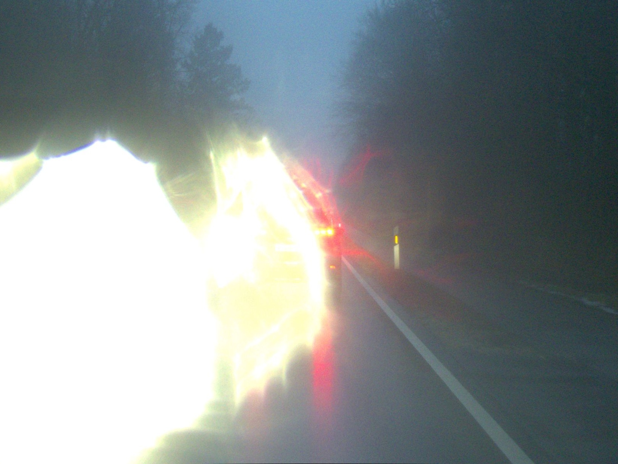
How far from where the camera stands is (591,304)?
899 inches

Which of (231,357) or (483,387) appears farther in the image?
(231,357)

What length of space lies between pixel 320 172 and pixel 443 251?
1154 centimetres

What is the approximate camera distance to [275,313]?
2153cm

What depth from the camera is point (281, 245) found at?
21.4 meters

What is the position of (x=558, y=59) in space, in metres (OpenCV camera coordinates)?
(8.01, -5.51, 42.49)

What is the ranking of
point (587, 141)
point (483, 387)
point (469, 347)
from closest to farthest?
point (483, 387), point (469, 347), point (587, 141)

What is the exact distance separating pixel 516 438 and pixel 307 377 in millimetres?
12926

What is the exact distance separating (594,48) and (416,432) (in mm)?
31503

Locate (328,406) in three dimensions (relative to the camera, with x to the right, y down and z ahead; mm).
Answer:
(310, 2802, 21350)

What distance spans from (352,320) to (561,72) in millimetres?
23096

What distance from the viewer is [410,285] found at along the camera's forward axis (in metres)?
26.4

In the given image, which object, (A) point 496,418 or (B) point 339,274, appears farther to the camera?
(B) point 339,274

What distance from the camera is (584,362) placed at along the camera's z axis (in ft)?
44.9

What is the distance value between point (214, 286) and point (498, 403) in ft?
40.0

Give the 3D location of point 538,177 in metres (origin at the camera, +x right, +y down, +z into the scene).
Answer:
(8.43, -1.99, 48.64)

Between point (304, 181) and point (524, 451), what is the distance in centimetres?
1349

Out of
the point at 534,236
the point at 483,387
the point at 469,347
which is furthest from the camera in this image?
the point at 534,236

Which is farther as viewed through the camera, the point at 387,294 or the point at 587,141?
the point at 587,141

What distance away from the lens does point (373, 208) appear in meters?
21.5

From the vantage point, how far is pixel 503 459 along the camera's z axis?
8598 millimetres

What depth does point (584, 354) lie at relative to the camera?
45.5 ft

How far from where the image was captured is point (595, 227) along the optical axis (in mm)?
36652
